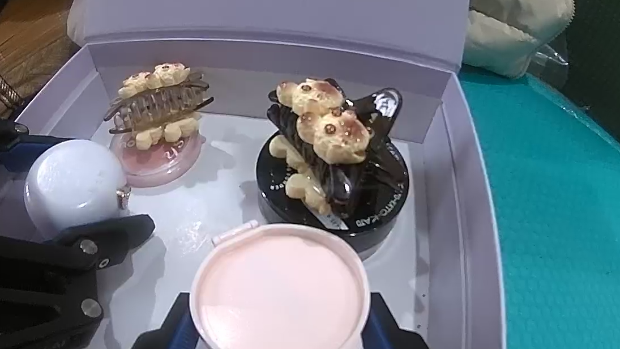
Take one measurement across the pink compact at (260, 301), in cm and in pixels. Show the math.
Physical span ≈ 5.6 cm
Opposite edges: (191, 296), (368, 311)
Apparent span = √((368 − 191)² + (311 − 296)²) = 178 px
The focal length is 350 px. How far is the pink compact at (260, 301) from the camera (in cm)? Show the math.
Distance = focal length × physical span ÷ apparent span = 350 × 5.6 ÷ 178 = 11.0 cm
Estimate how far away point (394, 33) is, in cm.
15.0
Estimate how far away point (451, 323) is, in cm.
11.4
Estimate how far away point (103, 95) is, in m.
0.209
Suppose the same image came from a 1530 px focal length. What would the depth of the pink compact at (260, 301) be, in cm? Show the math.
Distance = focal length × physical span ÷ apparent span = 1530 × 5.6 ÷ 178 = 48.1 cm
